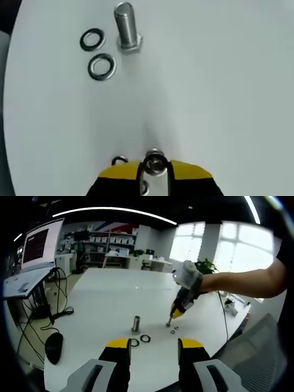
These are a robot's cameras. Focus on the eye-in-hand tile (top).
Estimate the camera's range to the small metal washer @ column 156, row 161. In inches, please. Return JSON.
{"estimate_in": 4.7}
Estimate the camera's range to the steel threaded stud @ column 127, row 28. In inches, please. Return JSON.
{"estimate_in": 6.6}
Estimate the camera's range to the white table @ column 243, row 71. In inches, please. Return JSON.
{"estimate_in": 7.9}
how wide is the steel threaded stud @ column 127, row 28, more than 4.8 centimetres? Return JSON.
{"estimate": false}
